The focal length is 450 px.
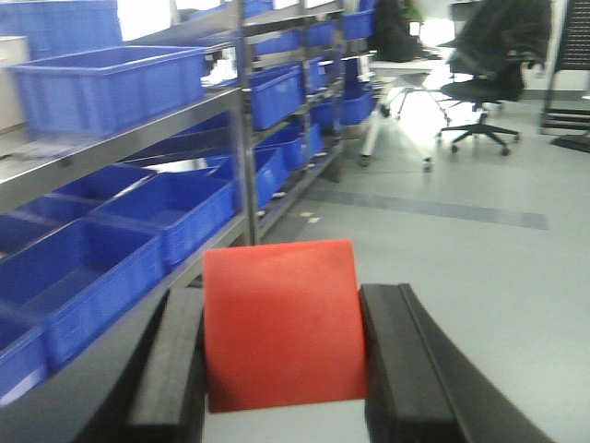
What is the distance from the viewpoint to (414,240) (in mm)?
2344

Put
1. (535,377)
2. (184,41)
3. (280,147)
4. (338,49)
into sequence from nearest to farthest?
(535,377) → (184,41) → (280,147) → (338,49)

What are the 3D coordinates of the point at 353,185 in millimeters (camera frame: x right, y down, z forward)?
(459, -107, 3036)

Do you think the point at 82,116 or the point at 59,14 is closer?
the point at 82,116

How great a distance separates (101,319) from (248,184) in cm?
77.8

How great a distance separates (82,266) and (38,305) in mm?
198

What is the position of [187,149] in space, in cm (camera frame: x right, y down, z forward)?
(-39.3, -21.4, 184.0)

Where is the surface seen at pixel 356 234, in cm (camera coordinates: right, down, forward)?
(38.0, 17.5, 241.9)

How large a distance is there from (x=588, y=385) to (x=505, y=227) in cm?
107.8

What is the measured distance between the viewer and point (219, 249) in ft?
0.341

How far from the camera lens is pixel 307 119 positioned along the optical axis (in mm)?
2312

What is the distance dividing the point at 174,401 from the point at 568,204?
119.81 inches

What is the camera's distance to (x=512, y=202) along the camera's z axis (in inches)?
106.23

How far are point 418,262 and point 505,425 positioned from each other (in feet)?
7.172

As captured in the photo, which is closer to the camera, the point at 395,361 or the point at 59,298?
the point at 395,361

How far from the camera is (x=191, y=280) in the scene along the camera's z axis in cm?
144.4

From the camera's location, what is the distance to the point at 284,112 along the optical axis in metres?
2.014

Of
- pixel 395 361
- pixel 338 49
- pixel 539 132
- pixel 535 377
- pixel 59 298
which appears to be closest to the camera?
pixel 395 361

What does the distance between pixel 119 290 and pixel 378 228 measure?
1.579 meters

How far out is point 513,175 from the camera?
307.9 centimetres

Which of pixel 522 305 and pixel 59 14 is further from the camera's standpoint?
pixel 522 305

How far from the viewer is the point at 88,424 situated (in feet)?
0.216

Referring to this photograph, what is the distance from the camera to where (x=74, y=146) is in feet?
3.419
